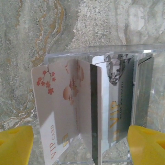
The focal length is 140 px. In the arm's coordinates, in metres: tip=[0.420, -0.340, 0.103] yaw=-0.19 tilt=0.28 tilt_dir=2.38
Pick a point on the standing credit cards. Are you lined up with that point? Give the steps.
Standing credit cards: at (66, 110)
Spot straight below the gripper: (94, 92)
Error right in the picture ≈ -0.018 m
Error up in the picture ≈ 0.004 m
Picture right, in the arm's axes = (cos(yaw), sin(yaw)) = (cos(-0.19), sin(-0.19)) = (0.982, -0.189)
Picture up, in the arm's axes = (-sin(yaw), cos(yaw)) = (0.189, 0.982)
Move = error right × picture right + error up × picture up = -0.018 × (0.982, -0.189) + 0.004 × (0.189, 0.982) = (-0.017, 0.007) m
Goal = tip + move = (0.420, -0.340) + (-0.017, 0.007) = (0.403, -0.333) m
Distance to move = √((-0.017)² + 0.007²) = 0.018 m
Lined up (within 0.02 m)? 0.018 < 0.02, so yes
